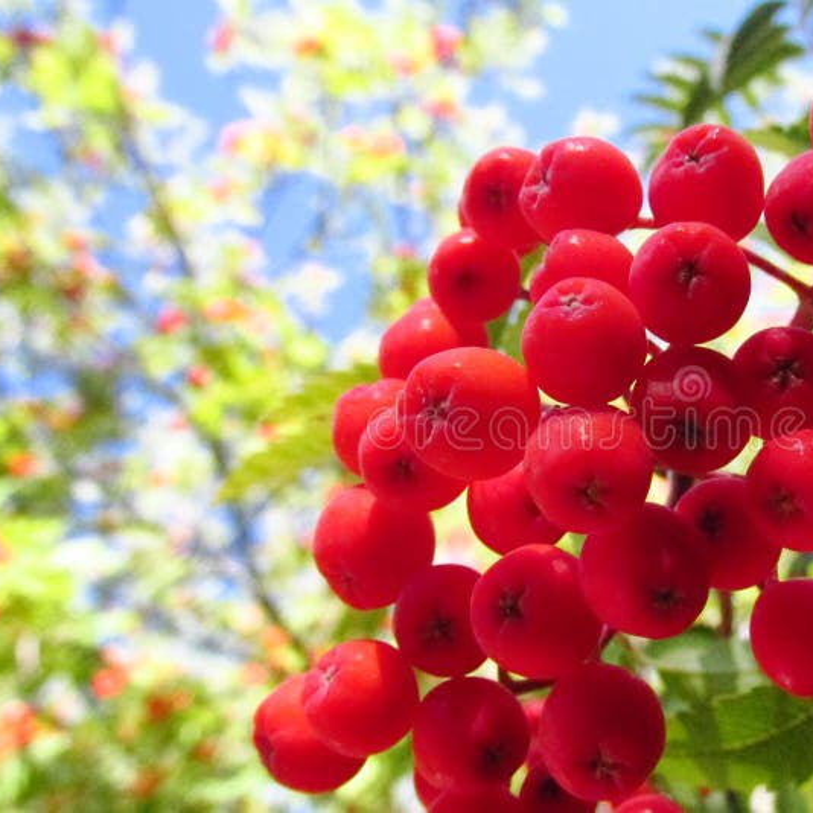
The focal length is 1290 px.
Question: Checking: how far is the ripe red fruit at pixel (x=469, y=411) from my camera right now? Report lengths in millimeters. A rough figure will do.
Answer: 95 mm

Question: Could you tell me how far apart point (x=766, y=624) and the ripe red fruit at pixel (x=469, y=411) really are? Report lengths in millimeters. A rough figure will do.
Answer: 29 mm

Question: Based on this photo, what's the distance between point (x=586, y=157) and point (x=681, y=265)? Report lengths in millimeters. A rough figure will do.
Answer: 15 mm

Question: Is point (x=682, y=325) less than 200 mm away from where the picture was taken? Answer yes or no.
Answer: yes

